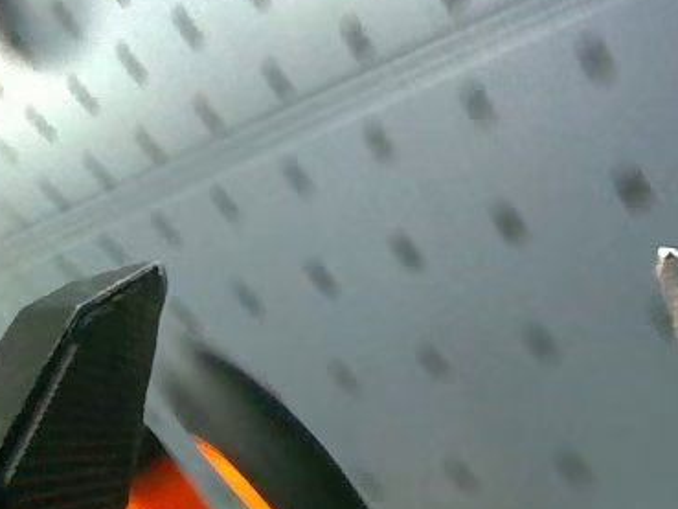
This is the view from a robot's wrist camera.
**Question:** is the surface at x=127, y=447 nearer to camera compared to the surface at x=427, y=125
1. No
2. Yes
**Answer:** 2

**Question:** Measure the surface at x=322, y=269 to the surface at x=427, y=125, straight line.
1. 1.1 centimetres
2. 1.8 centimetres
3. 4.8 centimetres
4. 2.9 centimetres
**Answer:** 3

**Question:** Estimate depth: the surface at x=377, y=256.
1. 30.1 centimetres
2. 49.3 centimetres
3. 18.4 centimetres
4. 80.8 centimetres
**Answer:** 3

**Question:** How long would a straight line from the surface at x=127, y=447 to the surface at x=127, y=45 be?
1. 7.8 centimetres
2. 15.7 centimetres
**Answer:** 2

